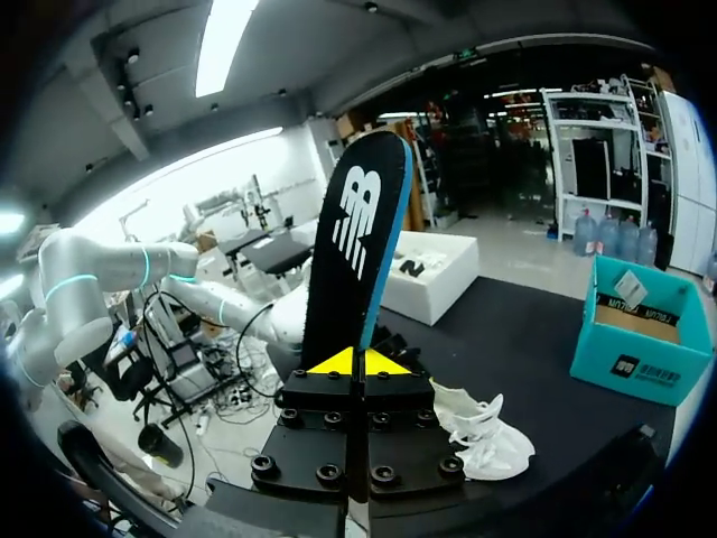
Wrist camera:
**Question:** Which has the lower depth value, point column 241, row 296 or point column 298, row 197?
**Answer:** That's point column 241, row 296.

**Question:** I need the depth offset of point column 289, row 118 relative to point column 173, row 266, please.
**Answer:** Around 378.7 cm, I think.

**Question:** Estimate the depth separation of point column 296, row 316 relative to point column 344, row 343.
**Answer:** My estimate is 31.0 cm.

**Question:** Find the distance between point column 483, row 216 and the camera.
**Answer:** 349.6 cm.

